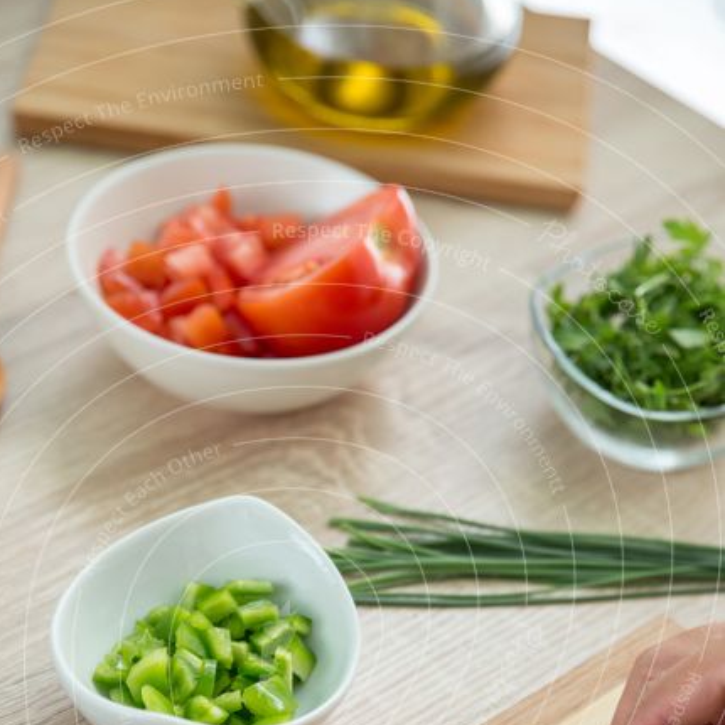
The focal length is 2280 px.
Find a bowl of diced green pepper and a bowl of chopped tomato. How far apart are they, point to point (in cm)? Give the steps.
Bowl of diced green pepper: at (208, 638), depth ≈ 79.6 cm
Bowl of chopped tomato: at (250, 272), depth ≈ 93.9 cm
Gap in the image plane ≈ 15.4 cm
Depth gap = 93.9 − 79.6 = 14.3 cm
Total distance = √(gap in the image plane² + depth gap²) = √(15.4² + 14.3²) = 21.0 cm
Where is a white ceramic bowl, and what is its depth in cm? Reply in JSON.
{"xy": [253, 194], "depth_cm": 97.6}
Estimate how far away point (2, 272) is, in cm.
96.8
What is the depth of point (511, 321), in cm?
98.8
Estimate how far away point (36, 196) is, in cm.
100.6
